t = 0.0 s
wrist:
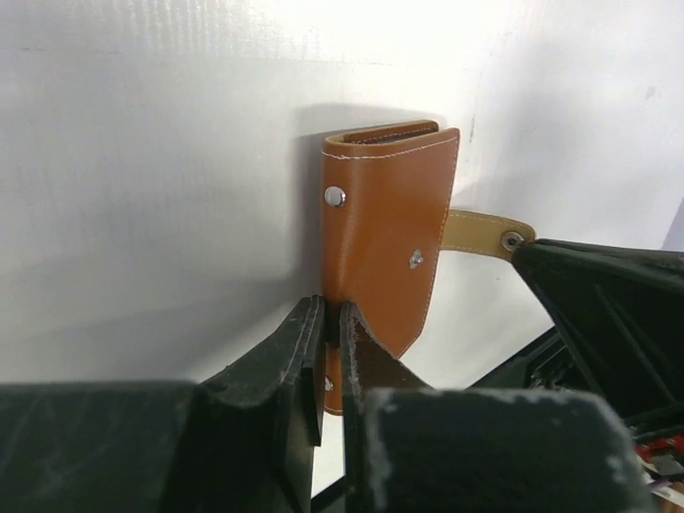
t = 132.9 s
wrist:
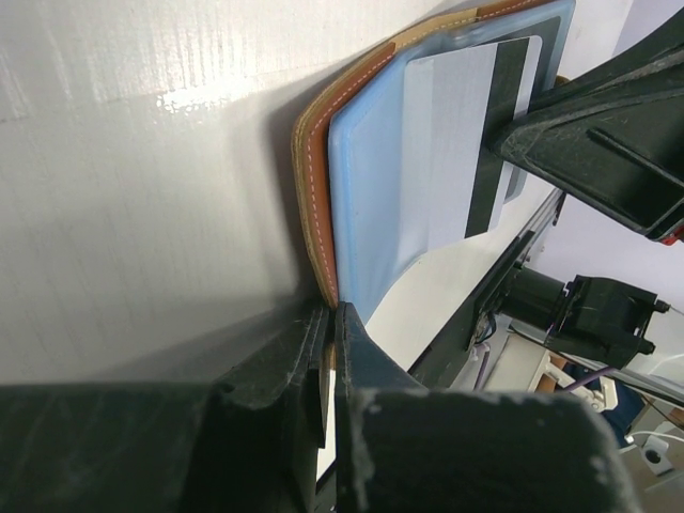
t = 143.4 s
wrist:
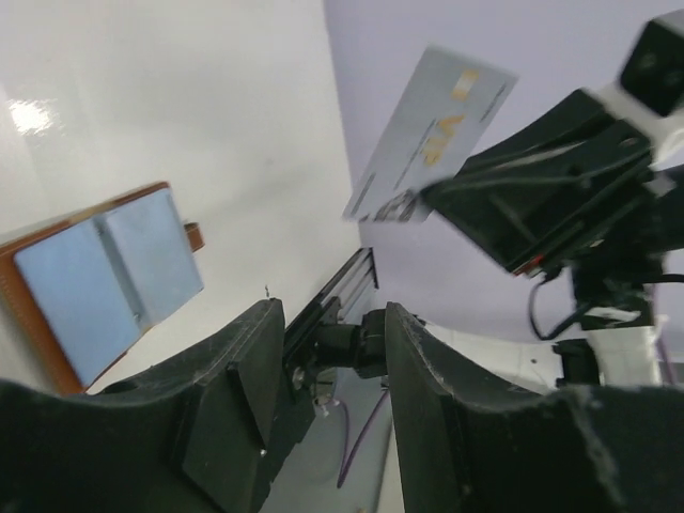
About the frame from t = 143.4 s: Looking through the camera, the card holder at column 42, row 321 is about 25cm away.
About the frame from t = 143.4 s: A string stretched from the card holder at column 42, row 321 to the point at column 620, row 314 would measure 39cm.
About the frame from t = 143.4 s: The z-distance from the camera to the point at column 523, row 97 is 68cm.
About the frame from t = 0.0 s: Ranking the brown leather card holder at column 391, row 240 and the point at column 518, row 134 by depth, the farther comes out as the point at column 518, row 134.
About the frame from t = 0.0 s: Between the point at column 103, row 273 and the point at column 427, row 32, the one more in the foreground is the point at column 103, row 273.
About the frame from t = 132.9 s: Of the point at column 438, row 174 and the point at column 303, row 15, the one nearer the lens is the point at column 303, row 15.
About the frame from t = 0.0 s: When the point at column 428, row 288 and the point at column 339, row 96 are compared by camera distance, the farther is the point at column 428, row 288.
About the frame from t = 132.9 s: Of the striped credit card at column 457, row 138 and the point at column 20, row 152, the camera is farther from the striped credit card at column 457, row 138.
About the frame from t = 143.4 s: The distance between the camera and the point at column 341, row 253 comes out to 73cm.
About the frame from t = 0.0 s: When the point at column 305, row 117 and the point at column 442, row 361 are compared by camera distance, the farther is the point at column 442, row 361.
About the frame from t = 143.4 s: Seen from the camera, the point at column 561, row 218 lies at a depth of 22cm.
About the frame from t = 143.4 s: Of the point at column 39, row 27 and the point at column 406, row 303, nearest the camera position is the point at column 39, row 27.
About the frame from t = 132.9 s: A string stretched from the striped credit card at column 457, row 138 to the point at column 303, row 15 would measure 8cm.
